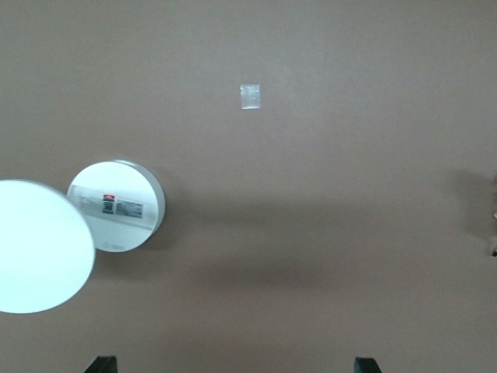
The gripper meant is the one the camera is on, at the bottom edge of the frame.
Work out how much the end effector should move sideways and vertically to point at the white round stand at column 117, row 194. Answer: Left by 6.9 in, up by 2.3 in.
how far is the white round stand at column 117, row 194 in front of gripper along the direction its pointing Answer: Approximately 13.8 in.
